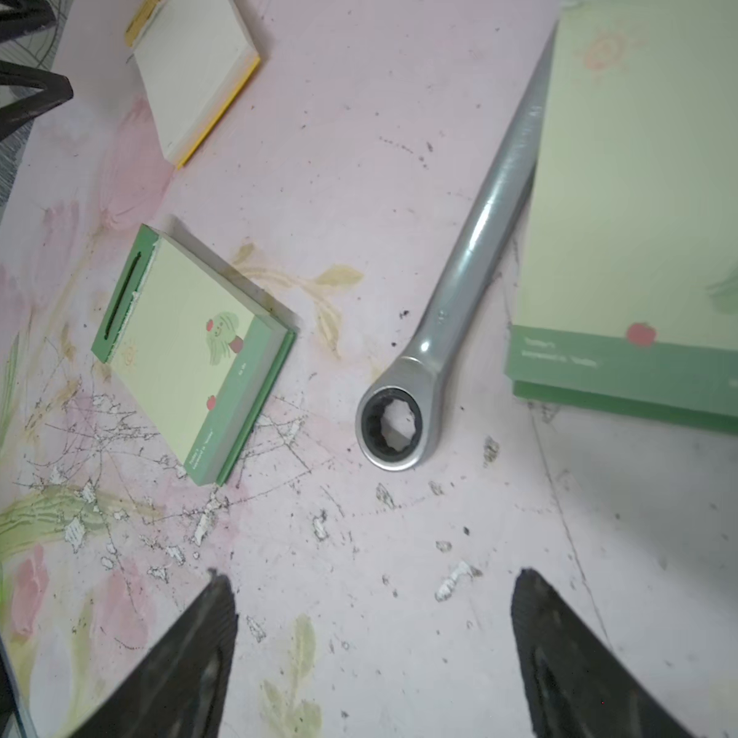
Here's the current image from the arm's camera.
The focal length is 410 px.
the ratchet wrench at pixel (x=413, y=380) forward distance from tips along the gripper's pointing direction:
8 centimeters
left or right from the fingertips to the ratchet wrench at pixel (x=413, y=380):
right
